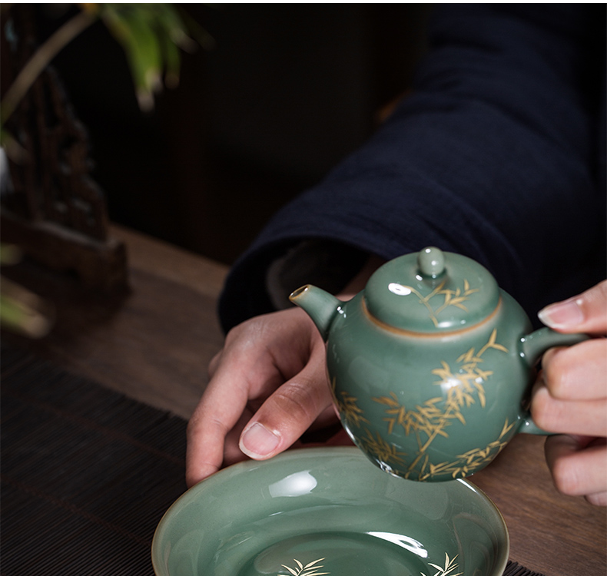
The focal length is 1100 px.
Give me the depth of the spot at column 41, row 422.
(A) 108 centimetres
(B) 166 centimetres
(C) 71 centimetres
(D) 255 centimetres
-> C
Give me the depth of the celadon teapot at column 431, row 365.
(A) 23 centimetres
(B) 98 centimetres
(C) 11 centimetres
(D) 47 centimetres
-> D
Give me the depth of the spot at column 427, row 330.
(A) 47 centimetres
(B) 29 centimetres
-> A
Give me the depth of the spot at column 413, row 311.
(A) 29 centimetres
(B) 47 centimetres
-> B
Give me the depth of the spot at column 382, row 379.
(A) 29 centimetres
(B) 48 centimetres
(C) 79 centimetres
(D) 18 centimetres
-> B
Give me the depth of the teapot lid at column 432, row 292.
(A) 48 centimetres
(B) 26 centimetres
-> A
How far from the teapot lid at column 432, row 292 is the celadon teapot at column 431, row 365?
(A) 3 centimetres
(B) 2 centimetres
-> A
